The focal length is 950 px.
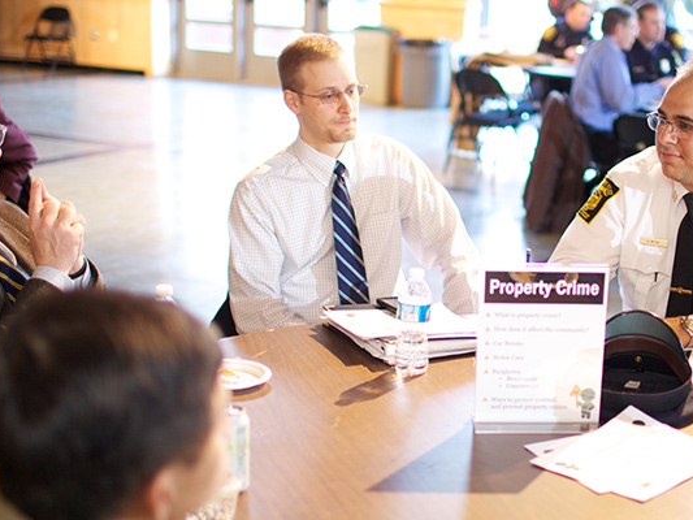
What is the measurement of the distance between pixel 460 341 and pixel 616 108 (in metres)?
4.53

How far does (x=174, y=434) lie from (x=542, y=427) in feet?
3.06

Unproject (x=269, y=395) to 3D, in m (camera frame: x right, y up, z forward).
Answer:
(-0.14, -0.25, 1.81)

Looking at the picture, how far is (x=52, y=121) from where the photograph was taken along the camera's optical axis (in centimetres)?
979

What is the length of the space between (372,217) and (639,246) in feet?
2.60

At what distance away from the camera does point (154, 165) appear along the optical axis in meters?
7.81

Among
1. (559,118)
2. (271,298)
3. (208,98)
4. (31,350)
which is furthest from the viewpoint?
(208,98)

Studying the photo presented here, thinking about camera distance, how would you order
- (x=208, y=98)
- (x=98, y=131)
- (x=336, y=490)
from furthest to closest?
(x=208, y=98) > (x=98, y=131) > (x=336, y=490)

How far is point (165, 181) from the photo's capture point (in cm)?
726

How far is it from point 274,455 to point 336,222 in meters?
1.22

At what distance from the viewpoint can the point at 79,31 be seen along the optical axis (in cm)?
1500

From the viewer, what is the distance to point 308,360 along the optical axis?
199cm

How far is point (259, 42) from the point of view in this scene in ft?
46.4

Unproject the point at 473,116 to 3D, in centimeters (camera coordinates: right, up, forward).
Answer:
(100, 113, 743)

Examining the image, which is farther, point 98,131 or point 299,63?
point 98,131

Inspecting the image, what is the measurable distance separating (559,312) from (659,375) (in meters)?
0.33

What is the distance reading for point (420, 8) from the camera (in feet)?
39.9

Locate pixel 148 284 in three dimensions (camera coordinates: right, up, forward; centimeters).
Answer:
(-96, -12, 486)

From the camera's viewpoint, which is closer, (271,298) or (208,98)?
(271,298)

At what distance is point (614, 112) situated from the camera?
619cm

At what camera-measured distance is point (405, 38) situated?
12087 mm

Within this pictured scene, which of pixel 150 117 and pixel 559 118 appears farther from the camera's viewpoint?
pixel 150 117

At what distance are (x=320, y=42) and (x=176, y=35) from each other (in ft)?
41.0
